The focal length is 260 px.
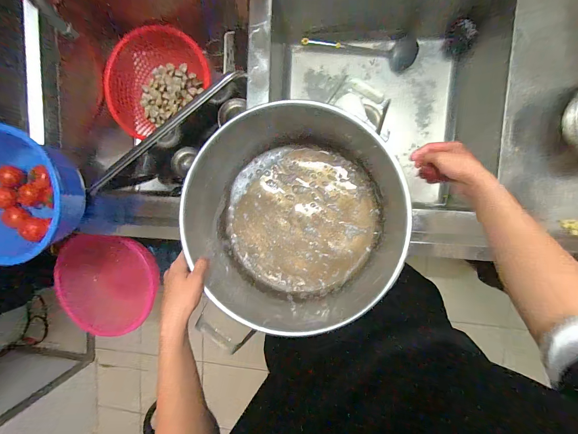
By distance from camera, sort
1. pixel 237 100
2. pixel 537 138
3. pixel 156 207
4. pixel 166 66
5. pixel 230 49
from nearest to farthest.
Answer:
pixel 537 138, pixel 237 100, pixel 230 49, pixel 166 66, pixel 156 207

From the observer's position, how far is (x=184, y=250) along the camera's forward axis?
45.2 centimetres

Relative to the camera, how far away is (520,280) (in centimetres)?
34.7

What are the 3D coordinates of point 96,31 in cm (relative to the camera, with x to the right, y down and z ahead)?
(-61.3, -58.8, 84.0)

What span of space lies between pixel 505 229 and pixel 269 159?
17.92 inches

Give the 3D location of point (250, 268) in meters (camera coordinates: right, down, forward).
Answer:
(-0.090, 0.121, 0.620)

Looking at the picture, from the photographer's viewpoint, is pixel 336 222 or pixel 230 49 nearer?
pixel 336 222

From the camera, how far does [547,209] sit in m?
0.56

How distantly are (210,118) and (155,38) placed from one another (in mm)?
358

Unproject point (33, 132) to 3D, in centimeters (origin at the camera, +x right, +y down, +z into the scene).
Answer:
(-67.8, -22.5, 70.2)

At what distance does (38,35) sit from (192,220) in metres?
0.71

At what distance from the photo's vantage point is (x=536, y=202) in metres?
0.58

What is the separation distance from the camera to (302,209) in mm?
612

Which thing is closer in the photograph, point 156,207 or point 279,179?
point 279,179

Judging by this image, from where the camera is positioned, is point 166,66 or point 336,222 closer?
point 336,222

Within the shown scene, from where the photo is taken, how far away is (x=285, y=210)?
2.032 ft

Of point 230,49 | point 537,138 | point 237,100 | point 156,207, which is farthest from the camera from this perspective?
point 156,207

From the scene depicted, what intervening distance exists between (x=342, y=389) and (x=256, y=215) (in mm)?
388

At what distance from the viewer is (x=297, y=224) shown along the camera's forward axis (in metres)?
0.61

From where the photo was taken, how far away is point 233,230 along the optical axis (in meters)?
0.63

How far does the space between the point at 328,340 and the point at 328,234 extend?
25.5 centimetres

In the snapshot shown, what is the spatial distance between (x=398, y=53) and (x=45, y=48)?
38.99 inches

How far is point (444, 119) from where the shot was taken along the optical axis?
780mm
